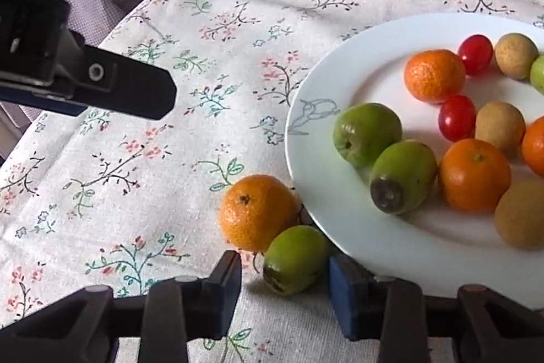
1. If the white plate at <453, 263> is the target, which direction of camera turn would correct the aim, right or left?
Right
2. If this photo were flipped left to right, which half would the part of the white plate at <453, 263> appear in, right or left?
Left
